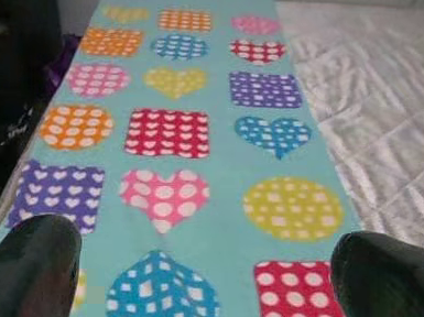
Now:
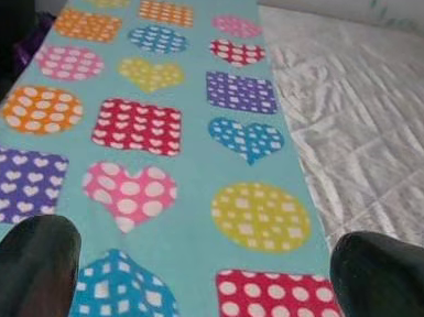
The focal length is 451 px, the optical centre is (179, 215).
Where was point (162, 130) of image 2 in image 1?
[190, 134]
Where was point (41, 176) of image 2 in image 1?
[80, 188]
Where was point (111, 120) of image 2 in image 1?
[141, 129]
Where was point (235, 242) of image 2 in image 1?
[269, 235]
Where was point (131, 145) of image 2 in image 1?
[162, 152]
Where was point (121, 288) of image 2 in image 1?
[164, 286]
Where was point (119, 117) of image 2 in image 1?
[148, 126]
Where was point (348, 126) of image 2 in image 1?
[376, 111]
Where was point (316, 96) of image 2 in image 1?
[341, 85]
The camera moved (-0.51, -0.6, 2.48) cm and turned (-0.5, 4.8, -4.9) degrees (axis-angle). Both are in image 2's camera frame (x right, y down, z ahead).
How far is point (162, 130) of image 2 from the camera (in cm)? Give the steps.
Same point in image 1: (190, 134)
Lens distortion: small
Without the rotation = (190, 134) rotated by (0.5, -4.8, 4.9) degrees = (159, 129)
Shift in x = 159 - 162 = -3 px, too small to triangulate
Depth ~ 70.4 cm
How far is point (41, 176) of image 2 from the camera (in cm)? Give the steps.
Same point in image 1: (80, 188)
Lens distortion: small
Without the rotation = (80, 188) rotated by (0.5, -4.8, 4.9) degrees = (42, 173)
Shift in y = 173 - 176 = -3 px, too small to triangulate
Depth ~ 58.0 cm
